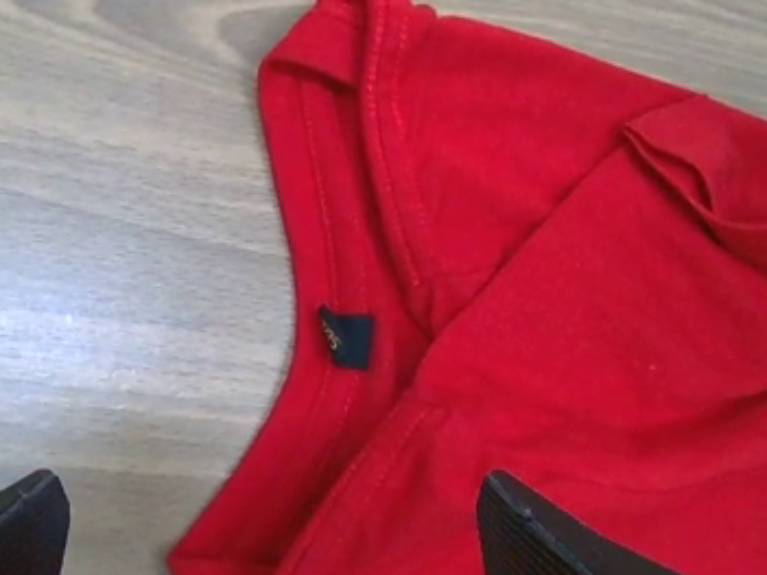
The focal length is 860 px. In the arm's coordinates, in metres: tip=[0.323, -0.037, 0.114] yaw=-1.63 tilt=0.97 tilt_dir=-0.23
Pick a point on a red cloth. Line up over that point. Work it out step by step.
Red cloth: pixel (658, 304)
Spot straight below the gripper: (198, 473)
Offset right in the picture: about 0.141 m
Offset up in the picture: about 0.051 m
Picture right, in the arm's axes = (cos(yaw), sin(yaw)) = (cos(-1.63), sin(-1.63)) = (-0.059, -0.998)
Picture up, in the arm's axes = (-sin(yaw), cos(yaw)) = (0.998, -0.059)
Move = offset right * picture right + offset up * picture up = 0.141 * (-0.059, -0.998) + 0.051 * (0.998, -0.059) = (0.043, -0.144) m
Target = tip + move = (0.323, -0.037) + (0.043, -0.144) = (0.366, -0.181) m
Distance to move = sqrt(0.043^2 + (-0.144)^2) = 0.150 m
Lined up to begin with (within 0.02 m)? 0.150 >= 0.02, so no
